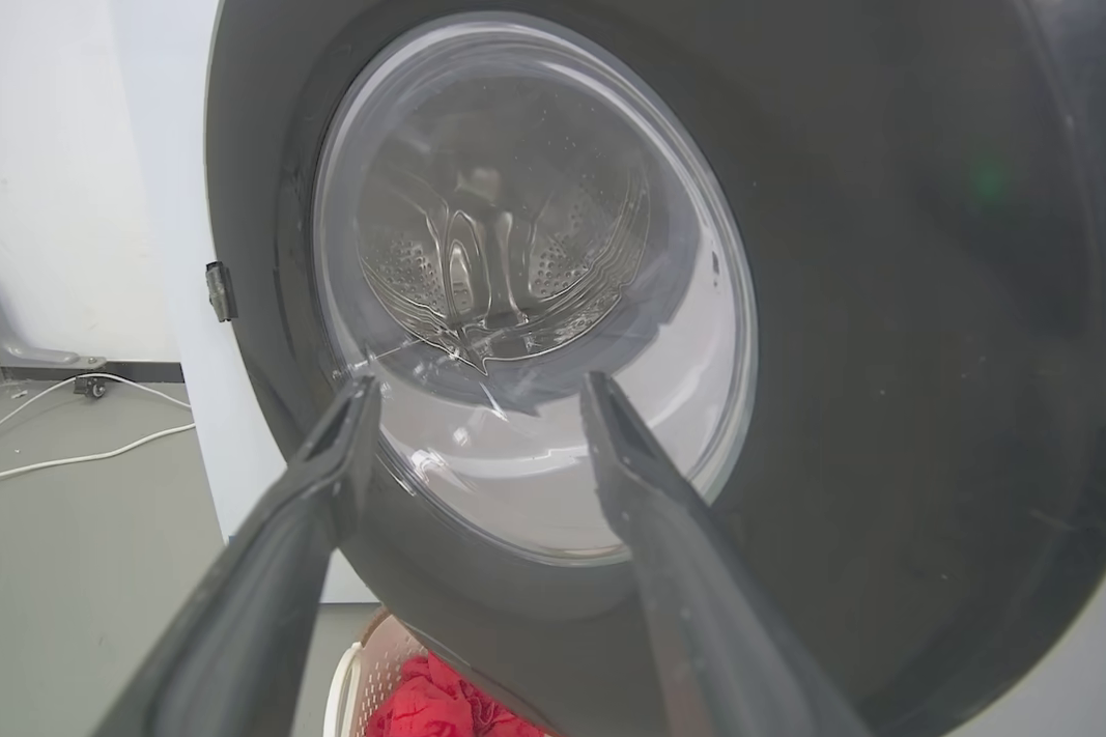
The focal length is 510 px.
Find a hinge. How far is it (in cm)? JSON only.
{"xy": [216, 273], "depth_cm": 40.8}
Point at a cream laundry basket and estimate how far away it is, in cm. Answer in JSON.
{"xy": [367, 675], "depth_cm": 46.6}
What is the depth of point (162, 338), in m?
1.087
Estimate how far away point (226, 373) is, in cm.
48.2
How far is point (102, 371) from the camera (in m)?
1.100
